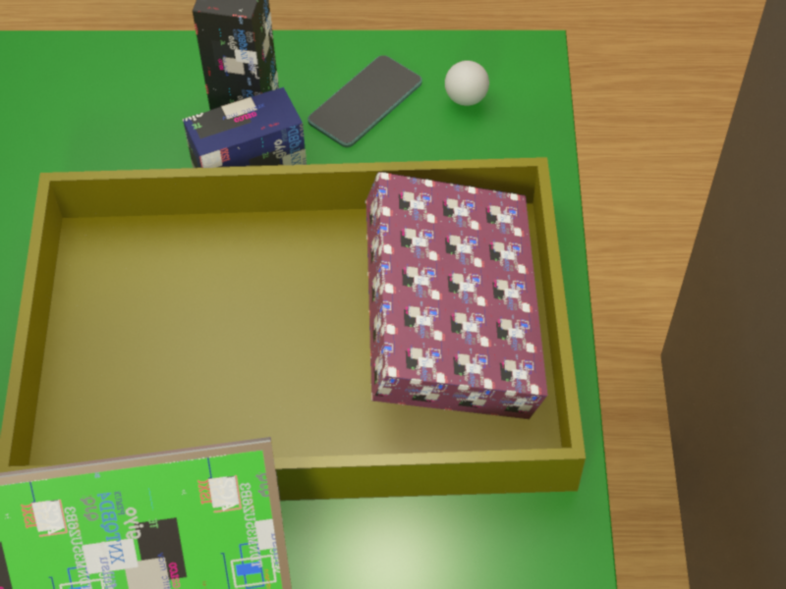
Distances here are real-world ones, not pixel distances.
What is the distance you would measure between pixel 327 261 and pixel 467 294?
0.204m

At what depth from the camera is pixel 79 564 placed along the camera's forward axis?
1.271 metres

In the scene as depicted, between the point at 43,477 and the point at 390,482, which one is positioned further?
the point at 390,482

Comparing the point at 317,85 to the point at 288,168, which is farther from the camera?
the point at 317,85

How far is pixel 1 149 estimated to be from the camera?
66.87 inches

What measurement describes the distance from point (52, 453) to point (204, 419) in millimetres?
167

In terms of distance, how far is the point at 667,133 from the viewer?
2.831 metres

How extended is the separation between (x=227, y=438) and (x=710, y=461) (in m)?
0.941

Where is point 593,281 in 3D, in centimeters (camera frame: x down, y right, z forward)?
(-2.6, 39.3, 261.7)

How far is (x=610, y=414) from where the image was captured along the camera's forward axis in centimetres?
244.9

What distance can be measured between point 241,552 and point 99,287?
0.433m

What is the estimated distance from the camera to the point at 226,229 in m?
1.620

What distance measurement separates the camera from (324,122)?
1.709m

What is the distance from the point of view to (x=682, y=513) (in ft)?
7.603

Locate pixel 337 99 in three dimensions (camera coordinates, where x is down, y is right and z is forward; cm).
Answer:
(-25.3, -7.2, 173.1)

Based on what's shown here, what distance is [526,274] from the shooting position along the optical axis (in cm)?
151.2
